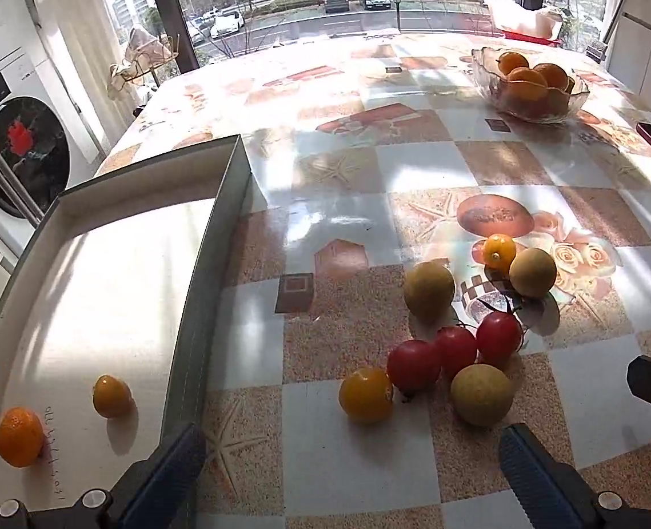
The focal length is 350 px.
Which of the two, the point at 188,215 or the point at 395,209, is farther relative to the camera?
the point at 188,215

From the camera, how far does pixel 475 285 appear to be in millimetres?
178

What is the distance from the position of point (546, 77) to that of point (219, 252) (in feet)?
1.060

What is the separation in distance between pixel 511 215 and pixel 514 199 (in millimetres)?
19

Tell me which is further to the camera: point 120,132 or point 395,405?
point 120,132

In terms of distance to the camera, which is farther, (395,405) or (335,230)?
(335,230)

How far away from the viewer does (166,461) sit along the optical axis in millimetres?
76

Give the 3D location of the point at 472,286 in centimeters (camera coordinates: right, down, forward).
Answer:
(7.9, 1.0, 17.8)

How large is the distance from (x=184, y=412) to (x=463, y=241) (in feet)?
0.575

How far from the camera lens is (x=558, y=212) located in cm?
20.5

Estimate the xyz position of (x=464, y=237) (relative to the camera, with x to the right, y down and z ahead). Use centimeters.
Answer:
(8.3, -1.8, 20.1)

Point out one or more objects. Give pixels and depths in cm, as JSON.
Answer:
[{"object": "small yellow-orange fruit", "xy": [499, 252], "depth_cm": 17.2}, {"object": "smaller orange fruit", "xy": [112, 396], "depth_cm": 14.6}]

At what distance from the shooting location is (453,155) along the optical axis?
25.7cm

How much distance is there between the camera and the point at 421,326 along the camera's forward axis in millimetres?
168

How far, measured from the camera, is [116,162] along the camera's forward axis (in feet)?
1.205

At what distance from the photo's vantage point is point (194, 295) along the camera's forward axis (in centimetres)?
16.2

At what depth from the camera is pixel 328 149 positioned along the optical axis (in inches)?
11.09

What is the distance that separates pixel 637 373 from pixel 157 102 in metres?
0.636
